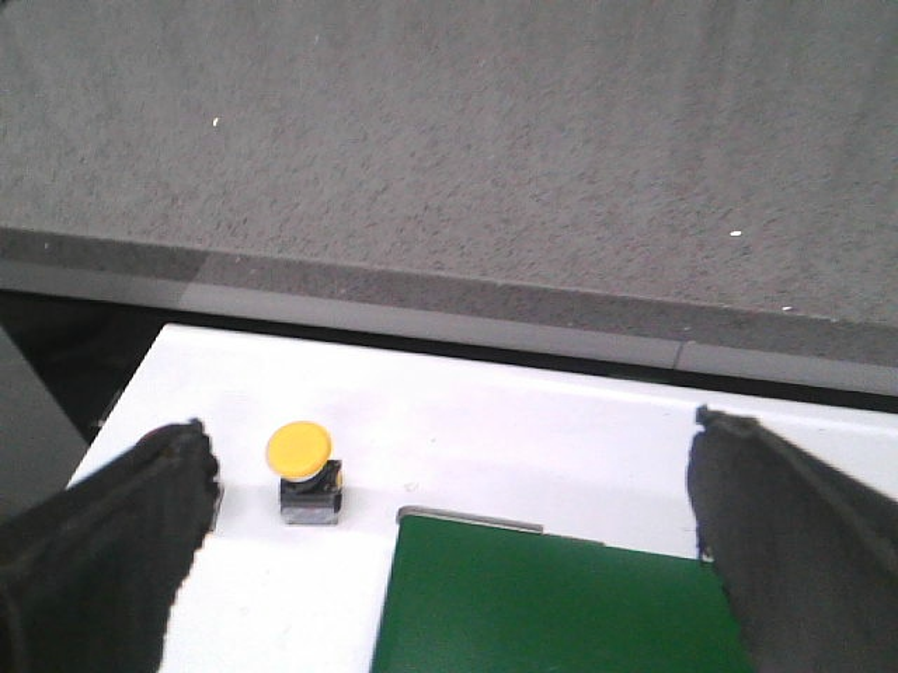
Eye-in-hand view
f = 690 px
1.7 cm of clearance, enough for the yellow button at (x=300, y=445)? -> no
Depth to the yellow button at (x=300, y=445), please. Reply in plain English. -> The camera is separated from the yellow button at (x=300, y=445) by 16.2 in.
